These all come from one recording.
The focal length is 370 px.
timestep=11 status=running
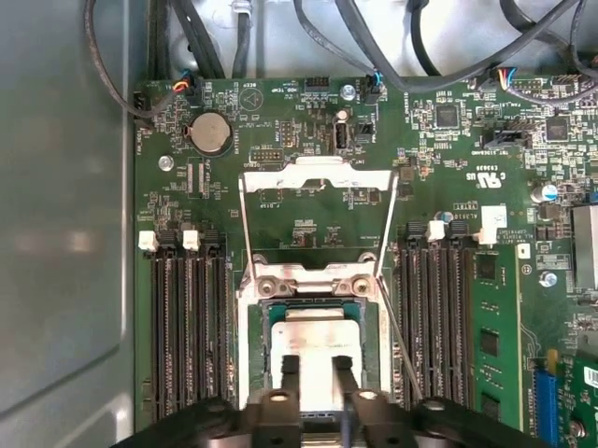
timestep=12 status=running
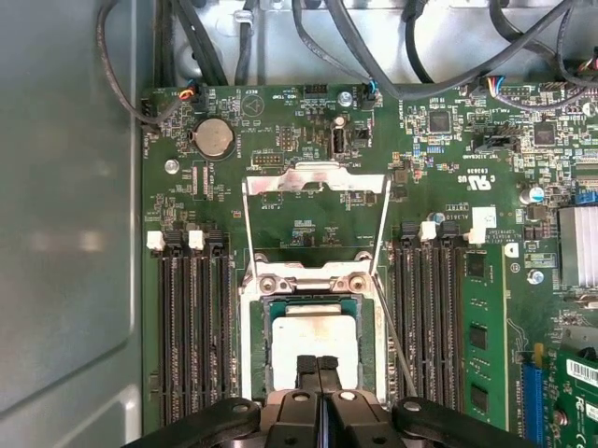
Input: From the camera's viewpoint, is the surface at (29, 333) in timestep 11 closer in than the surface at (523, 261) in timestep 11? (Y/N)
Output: Y
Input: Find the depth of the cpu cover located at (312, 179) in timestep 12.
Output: 19.2 centimeters
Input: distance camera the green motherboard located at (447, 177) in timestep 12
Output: 20.1 centimeters
